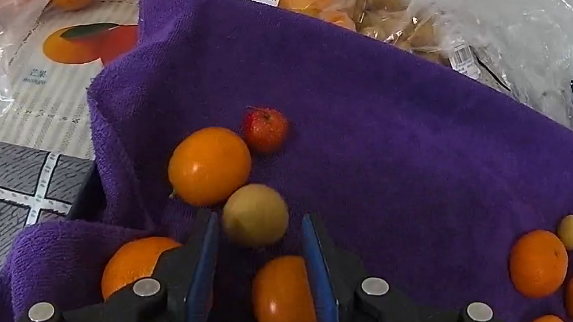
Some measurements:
- greater camera distance (the purple towel, the yellow-green fruit at 254,214): the purple towel
- width of the red fruit at 265,130 in scene: 2.3 centimeters
